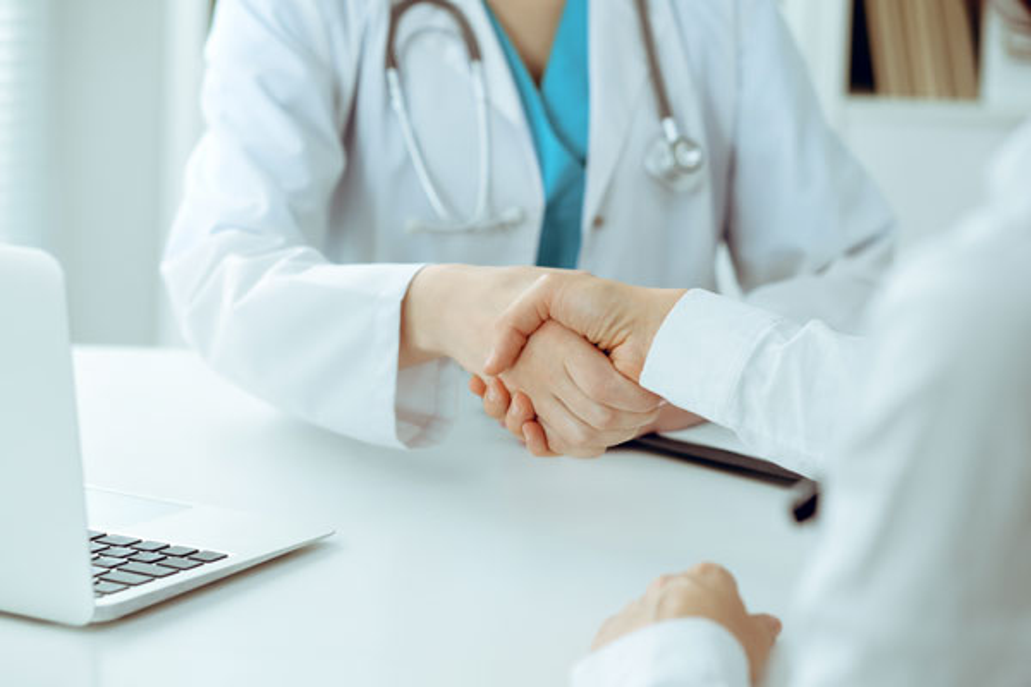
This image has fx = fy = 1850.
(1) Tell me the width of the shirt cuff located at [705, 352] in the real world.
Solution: About 0.10 meters
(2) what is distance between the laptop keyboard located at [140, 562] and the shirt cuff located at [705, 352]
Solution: About 0.49 meters
